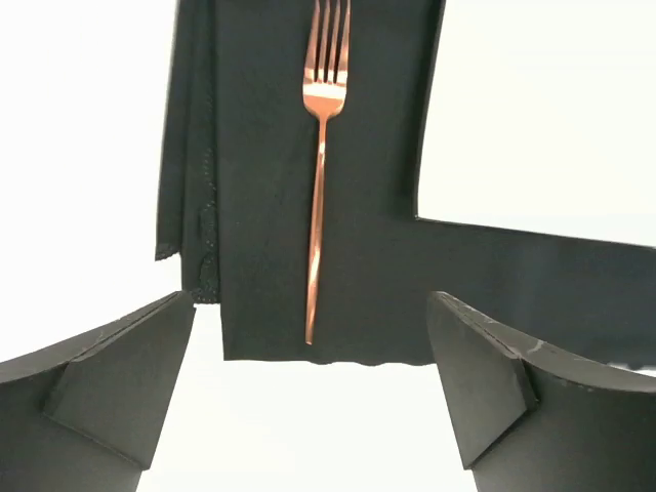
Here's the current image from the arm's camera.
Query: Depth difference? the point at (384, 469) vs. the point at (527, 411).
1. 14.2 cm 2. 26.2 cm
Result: 2
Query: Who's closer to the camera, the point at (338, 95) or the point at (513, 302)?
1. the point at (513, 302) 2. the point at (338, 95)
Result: 2
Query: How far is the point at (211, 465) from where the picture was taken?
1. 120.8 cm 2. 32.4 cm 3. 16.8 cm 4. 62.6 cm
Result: 2
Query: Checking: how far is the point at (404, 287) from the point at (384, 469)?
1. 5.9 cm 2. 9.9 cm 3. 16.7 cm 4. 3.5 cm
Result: 3
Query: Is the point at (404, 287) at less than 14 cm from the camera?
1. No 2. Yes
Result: 1
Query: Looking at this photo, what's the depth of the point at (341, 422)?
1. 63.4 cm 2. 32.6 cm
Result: 2
